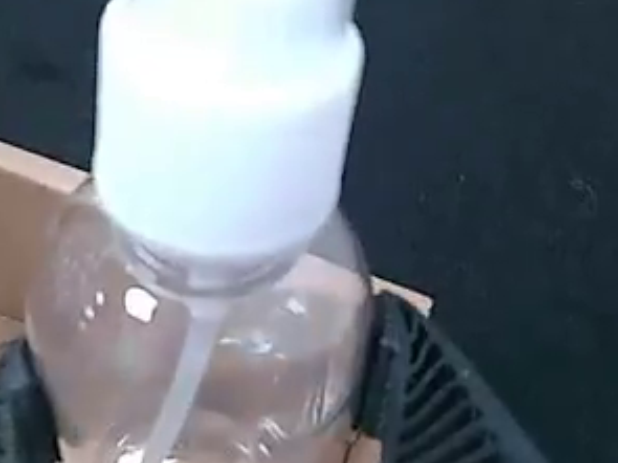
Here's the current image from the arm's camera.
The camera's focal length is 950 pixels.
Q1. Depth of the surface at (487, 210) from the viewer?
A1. approx. 23.4 cm

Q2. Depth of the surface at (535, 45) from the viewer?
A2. approx. 26.9 cm

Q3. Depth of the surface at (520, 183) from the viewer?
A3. approx. 24.0 cm

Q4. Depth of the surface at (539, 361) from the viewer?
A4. approx. 21.2 cm

